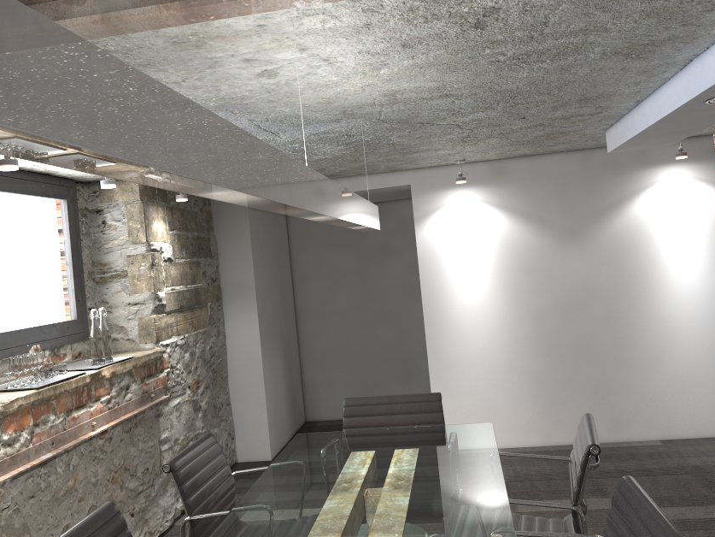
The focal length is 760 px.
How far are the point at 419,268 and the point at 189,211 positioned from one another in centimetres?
178

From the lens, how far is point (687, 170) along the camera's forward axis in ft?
18.1

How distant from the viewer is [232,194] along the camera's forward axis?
1266 mm

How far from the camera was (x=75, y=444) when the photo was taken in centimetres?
344

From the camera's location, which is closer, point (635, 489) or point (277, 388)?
point (635, 489)

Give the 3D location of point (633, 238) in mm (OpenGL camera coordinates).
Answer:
(2002, 222, -5586)

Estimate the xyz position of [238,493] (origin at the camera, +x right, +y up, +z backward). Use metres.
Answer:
(-0.81, -1.53, -5.16)

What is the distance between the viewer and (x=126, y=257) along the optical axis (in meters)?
4.68

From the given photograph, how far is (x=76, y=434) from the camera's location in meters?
3.53

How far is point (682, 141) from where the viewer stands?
5.52 metres

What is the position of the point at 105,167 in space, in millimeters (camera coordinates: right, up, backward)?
(-281, 113, -832)

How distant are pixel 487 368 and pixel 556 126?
6.88ft

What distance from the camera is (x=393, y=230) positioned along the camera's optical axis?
717cm

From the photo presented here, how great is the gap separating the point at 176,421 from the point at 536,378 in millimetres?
2636

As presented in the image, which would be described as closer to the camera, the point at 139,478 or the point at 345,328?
the point at 139,478

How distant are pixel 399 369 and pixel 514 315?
179 cm

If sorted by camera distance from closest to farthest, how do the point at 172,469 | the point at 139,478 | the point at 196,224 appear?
1. the point at 172,469
2. the point at 139,478
3. the point at 196,224

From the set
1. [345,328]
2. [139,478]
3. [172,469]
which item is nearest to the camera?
[172,469]

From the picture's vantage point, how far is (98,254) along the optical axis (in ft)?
15.3

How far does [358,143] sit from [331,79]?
1558mm

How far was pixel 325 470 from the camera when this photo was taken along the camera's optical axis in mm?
2922

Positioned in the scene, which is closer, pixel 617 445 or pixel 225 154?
pixel 225 154

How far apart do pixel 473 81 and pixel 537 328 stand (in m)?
3.09
